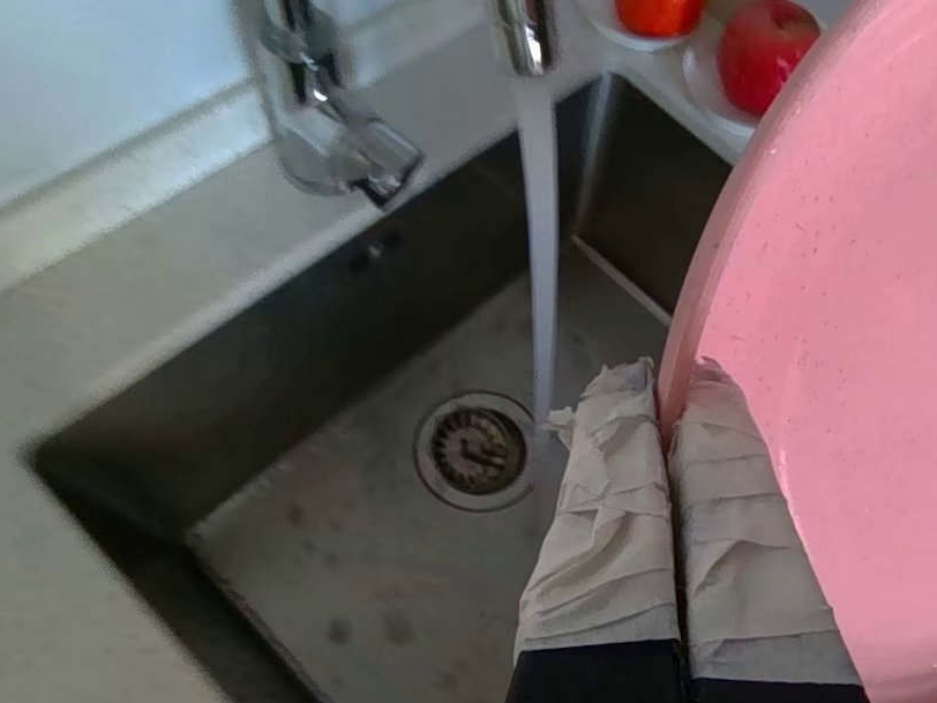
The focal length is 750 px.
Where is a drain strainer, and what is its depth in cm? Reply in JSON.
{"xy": [473, 428], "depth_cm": 64.7}
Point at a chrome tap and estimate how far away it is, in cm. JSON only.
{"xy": [345, 154], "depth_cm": 42.3}
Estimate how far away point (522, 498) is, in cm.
63.0
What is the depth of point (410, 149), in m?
0.428
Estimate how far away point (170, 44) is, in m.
0.409
